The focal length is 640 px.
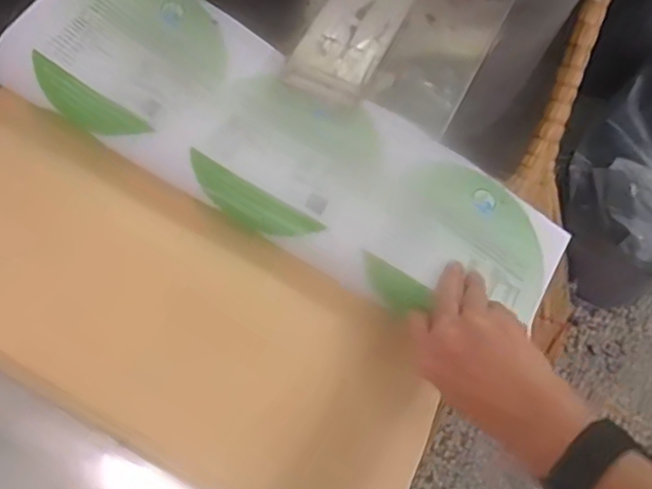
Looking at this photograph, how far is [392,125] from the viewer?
1.769 ft

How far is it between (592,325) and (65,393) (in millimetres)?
1033

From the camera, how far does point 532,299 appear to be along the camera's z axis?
0.515 meters

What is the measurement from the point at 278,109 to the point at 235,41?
0.079 meters

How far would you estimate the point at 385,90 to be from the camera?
58.5 centimetres

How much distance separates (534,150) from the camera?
3.425 feet

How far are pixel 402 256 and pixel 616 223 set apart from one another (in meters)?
0.659

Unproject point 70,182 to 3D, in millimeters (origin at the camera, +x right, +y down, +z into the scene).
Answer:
(-196, -47, 477)

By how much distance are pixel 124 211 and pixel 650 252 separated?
0.863 metres

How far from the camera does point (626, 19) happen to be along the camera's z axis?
115.5 centimetres

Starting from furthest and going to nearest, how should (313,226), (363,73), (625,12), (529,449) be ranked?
(625,12) → (363,73) → (313,226) → (529,449)

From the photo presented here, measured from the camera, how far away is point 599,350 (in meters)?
1.205

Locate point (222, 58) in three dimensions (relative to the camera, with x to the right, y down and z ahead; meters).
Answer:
(-0.088, -0.159, 0.537)

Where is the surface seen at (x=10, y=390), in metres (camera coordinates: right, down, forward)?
(-0.224, 0.103, 0.444)

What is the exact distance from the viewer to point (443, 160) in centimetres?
54.1

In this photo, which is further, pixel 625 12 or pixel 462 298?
pixel 625 12

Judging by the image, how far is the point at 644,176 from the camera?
1.073m

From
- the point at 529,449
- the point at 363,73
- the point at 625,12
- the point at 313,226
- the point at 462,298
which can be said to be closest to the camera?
the point at 529,449

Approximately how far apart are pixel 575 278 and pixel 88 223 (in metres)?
0.904

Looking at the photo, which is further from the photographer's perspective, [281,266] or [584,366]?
[584,366]

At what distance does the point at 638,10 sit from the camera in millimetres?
1150

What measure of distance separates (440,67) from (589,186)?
57.5 centimetres

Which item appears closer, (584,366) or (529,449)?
(529,449)
